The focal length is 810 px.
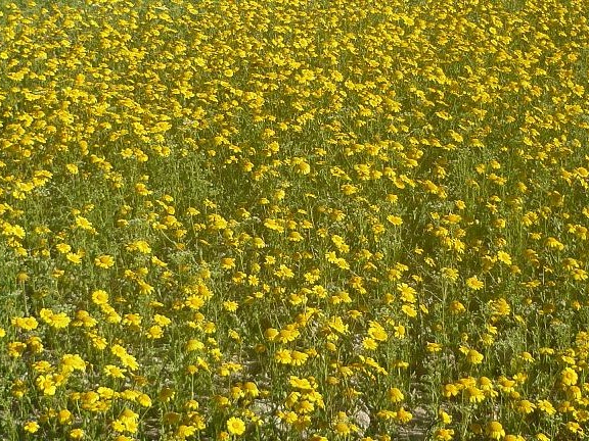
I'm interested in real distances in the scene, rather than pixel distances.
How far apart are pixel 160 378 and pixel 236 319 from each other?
755 millimetres

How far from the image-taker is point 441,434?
4453 millimetres

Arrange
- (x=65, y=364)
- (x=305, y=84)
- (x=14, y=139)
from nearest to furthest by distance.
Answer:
(x=65, y=364)
(x=14, y=139)
(x=305, y=84)

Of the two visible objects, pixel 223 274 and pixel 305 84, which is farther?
pixel 305 84

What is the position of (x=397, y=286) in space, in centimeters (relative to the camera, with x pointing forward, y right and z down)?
(581, 73, 47)

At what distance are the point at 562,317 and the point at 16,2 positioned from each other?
366 inches

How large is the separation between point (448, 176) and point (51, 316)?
13.4 ft

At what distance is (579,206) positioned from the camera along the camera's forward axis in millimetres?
7186

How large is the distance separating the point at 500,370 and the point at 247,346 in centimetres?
166

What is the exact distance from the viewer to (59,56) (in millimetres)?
9638

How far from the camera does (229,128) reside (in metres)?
8.02

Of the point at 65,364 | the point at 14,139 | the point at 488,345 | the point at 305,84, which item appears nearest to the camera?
the point at 65,364

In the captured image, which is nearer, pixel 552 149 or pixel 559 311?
pixel 559 311

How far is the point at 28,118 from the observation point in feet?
23.6

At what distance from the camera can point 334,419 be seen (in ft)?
15.1

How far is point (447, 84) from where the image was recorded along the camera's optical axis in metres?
9.44

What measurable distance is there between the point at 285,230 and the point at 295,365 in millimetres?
1597

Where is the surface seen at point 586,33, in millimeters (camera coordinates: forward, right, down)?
(11327, 4073, -2618)

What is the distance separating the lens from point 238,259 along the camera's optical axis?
246 inches

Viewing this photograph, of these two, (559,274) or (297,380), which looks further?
(559,274)

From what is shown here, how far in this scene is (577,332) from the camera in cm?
570

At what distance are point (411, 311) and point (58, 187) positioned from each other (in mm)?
3306

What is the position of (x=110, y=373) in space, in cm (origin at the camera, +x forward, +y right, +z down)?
(458, -103, 86)
